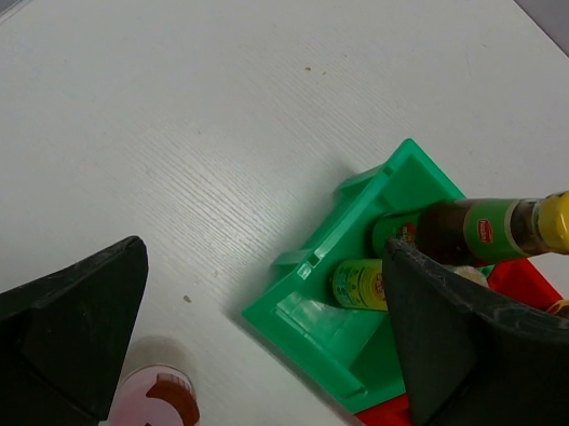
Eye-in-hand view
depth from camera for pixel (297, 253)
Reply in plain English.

Close to 32 centimeters.

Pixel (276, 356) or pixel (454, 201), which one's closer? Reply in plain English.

It looks like pixel (454, 201) is nearer.

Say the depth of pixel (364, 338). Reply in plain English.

Depth: 38 centimeters.

